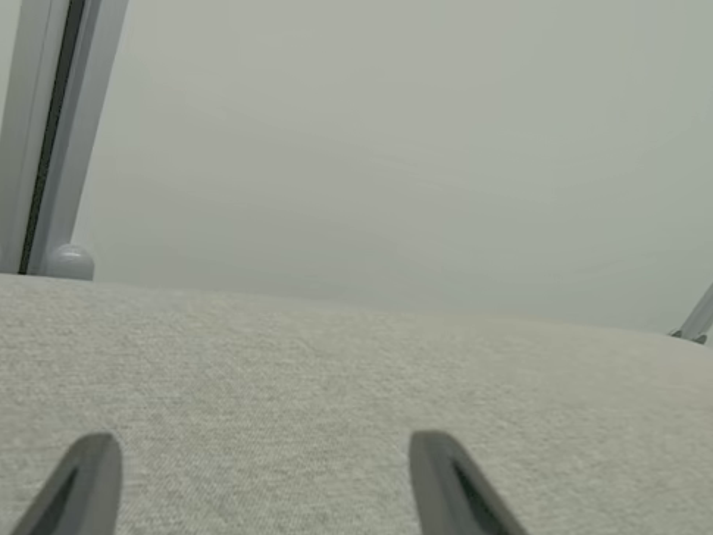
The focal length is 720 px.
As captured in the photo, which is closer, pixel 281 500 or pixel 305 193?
pixel 281 500

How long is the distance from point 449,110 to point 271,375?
534mm

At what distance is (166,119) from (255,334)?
357 mm

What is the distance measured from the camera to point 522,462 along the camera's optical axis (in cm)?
22.9

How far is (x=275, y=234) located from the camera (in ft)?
2.210

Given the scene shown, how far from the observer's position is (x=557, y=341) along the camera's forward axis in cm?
38.8

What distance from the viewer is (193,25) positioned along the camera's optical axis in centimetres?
54.4

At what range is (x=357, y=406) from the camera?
0.226 m

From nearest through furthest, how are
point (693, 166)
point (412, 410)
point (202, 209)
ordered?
point (412, 410)
point (202, 209)
point (693, 166)

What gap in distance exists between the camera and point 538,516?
20.2cm

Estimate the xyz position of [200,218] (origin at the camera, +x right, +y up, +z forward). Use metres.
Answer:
(-0.133, 0.041, 0.621)

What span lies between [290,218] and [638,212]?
51.7cm

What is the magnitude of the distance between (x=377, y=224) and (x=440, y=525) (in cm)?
65.4

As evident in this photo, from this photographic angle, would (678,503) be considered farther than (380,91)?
No

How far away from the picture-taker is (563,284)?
97.6 centimetres

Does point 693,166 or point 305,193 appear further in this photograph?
point 693,166

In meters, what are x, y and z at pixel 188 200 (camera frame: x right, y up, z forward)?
(-0.139, 0.054, 0.606)

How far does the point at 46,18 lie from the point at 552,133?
20.37 inches

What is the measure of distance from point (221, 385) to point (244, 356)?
0.087ft

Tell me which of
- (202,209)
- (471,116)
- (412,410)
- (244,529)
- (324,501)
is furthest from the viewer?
(471,116)

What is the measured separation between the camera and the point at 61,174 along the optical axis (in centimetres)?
54.1

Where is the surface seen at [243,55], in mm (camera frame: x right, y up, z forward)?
(-87, 157, 576)

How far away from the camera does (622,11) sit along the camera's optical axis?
2.557 ft
